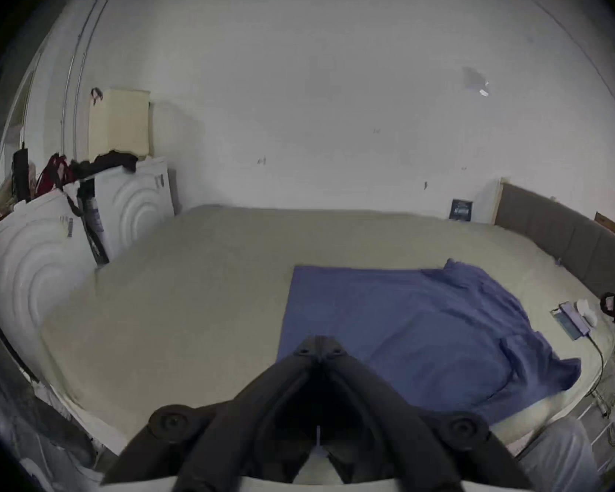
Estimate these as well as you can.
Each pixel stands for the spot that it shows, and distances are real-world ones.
**Question:** How far is the point at <167, 177> from the point at <394, 272>?
**Answer:** The 3D distance between the point at <167, 177> and the point at <394, 272> comes to 129.2cm.

**Question:** What's the distance to the point at <167, 177> from the camera position?
**Answer:** The point at <167, 177> appears at a camera distance of 105.0cm.

**Question:** does the camera sit more than 100cm from the point at <458, 252>
**Answer:** No.

